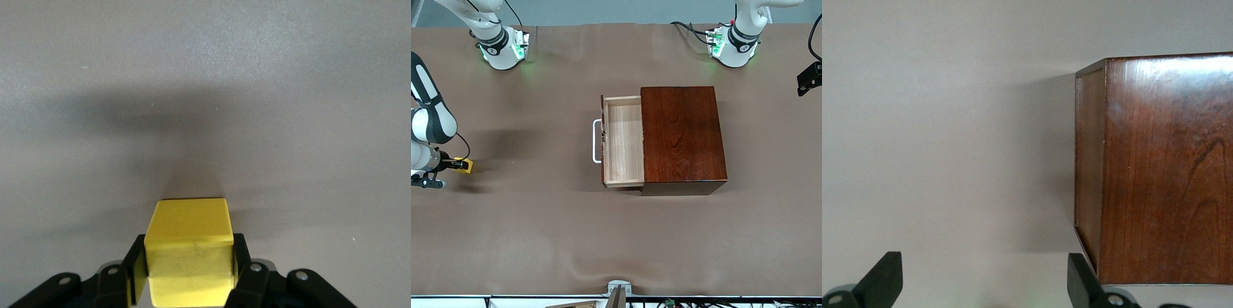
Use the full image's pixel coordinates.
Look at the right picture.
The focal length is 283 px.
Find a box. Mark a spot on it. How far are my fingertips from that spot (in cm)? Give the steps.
Where the fingertips would meet: pixel (985, 268), depth ≈ 16.4 cm
Box: pixel (1164, 169), depth ≈ 40.0 cm
Forward = object depth − fingertip depth = 40.0 − 16.4 = 23.6 cm
Right of the fingertips ≈ 24.1 cm
Down from the fingertips ≈ -5.1 cm
Straight-line distance = √(forward² + right² + down²) = √(23.6² + 24.1² + (-5.1)²) = 34.1 cm
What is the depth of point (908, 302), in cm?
72.0
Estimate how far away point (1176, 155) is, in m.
0.40
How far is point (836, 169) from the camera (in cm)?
65.8
